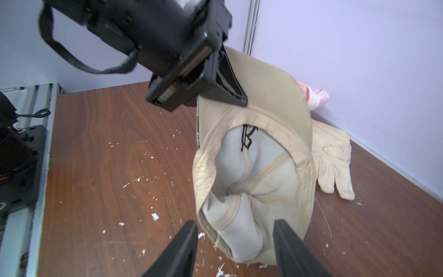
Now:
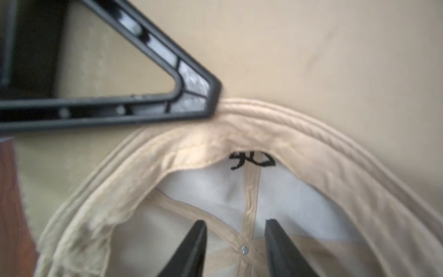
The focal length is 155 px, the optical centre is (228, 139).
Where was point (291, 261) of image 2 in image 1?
on the gripper
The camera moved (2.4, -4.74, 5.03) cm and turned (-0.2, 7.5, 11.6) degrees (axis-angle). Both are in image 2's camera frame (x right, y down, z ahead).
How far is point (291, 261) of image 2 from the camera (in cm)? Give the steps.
Match in image 1: it moves with the camera, so can't triangulate
Depth ≈ 6.4 cm
